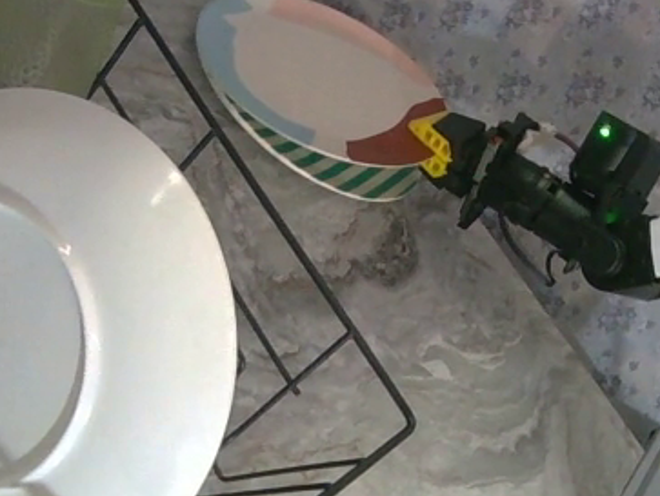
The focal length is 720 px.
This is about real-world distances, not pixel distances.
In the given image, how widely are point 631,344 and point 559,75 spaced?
1.059ft

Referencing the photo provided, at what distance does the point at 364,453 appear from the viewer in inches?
19.66

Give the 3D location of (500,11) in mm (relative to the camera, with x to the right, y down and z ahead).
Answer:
(199, -274, 823)

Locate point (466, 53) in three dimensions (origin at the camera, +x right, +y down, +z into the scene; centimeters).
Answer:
(16.6, -23.5, 85.9)

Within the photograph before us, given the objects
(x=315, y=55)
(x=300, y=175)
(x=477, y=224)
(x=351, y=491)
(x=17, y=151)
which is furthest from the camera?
(x=477, y=224)

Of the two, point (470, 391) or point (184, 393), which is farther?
point (470, 391)

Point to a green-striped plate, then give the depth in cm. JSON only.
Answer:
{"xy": [340, 171], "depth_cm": 62.3}

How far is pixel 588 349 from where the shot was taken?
0.831 m

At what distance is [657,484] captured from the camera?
2.330 ft

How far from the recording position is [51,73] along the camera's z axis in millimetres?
408

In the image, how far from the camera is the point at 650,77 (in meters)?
0.734

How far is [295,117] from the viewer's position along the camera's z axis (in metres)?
0.628

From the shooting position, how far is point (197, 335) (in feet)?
0.851

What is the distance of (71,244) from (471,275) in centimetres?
51.6

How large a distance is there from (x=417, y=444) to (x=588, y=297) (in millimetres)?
383

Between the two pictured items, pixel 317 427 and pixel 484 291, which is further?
pixel 484 291

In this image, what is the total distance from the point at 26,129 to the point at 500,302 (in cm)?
53.9

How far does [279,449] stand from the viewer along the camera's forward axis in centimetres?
45.9
